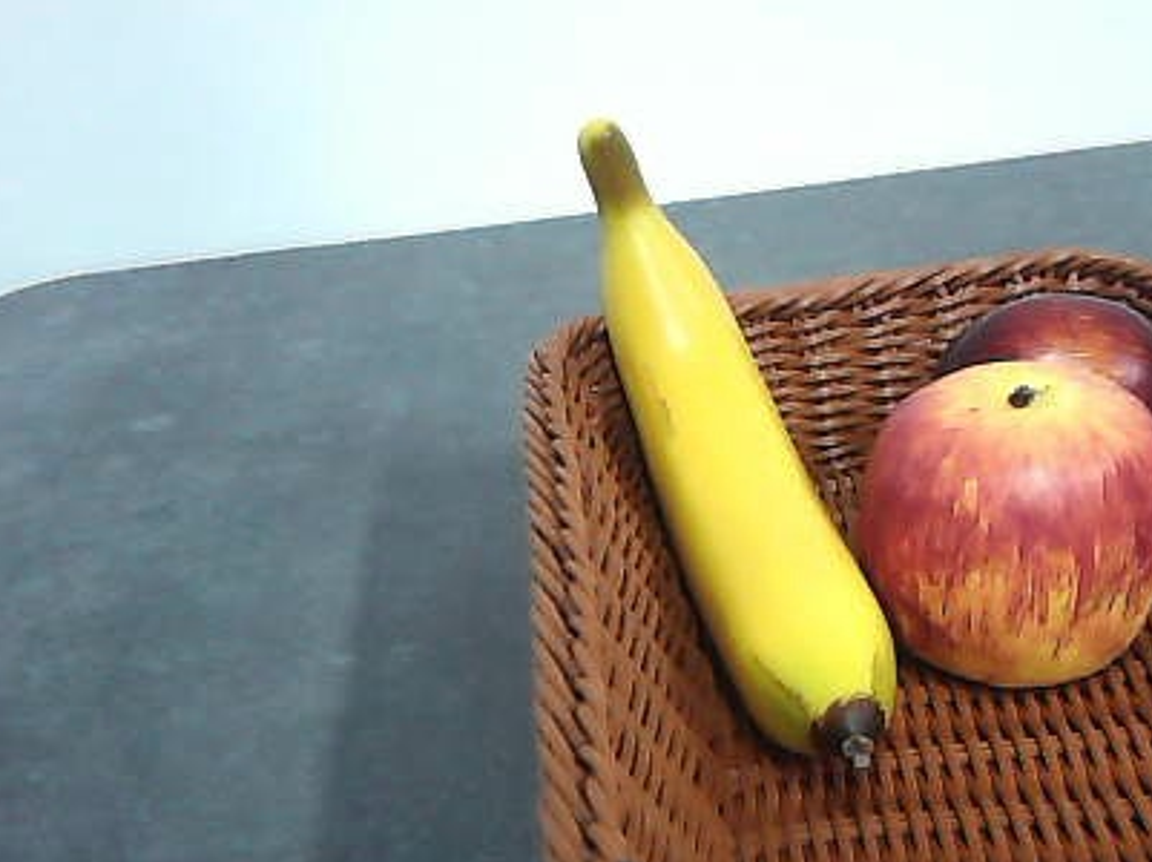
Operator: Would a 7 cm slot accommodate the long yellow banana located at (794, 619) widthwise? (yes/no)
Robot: yes
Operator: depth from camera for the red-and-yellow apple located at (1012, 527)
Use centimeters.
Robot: 28.0 cm
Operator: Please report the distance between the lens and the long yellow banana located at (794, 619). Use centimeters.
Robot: 27.6 cm
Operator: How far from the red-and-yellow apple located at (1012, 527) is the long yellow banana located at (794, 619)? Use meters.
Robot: 0.051 m
